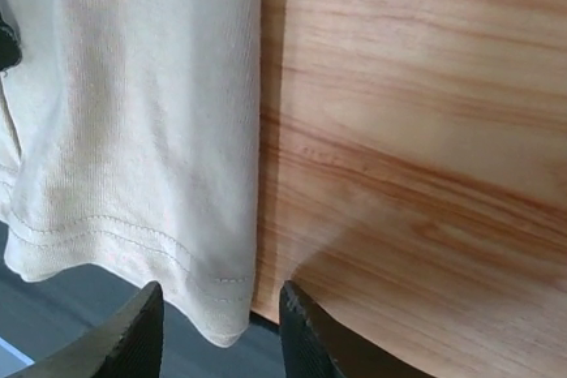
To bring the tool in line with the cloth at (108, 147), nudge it left.
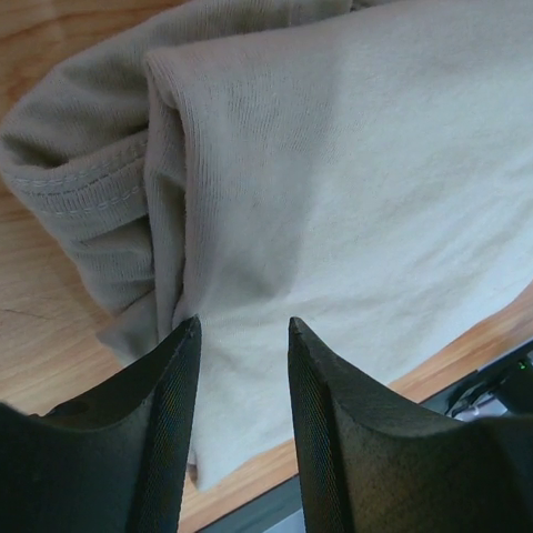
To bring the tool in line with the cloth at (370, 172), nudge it right.
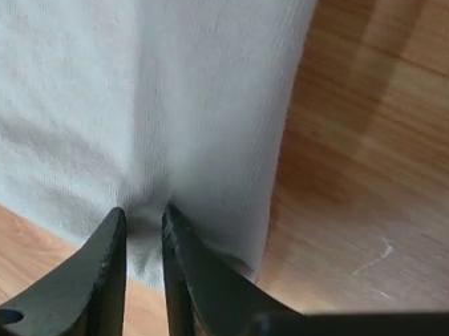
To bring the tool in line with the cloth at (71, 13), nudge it left.
